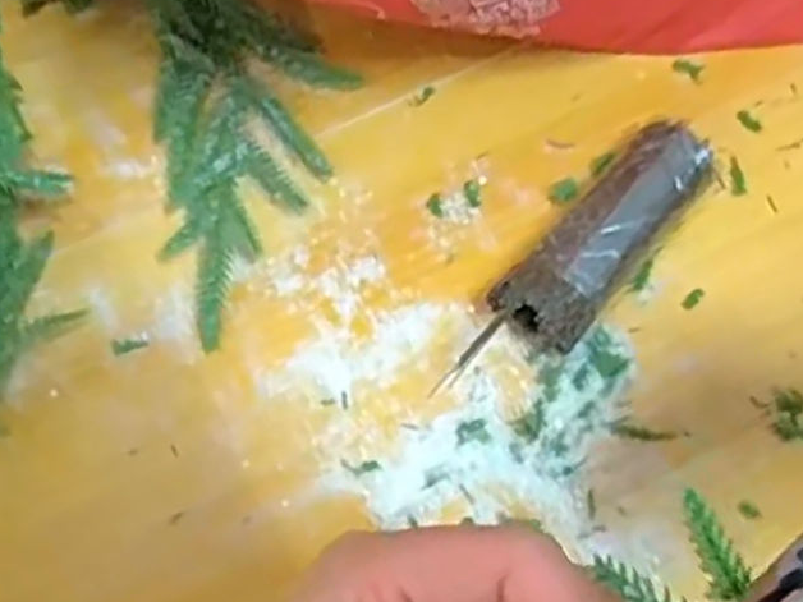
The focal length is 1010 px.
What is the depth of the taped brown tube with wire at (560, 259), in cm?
40.5
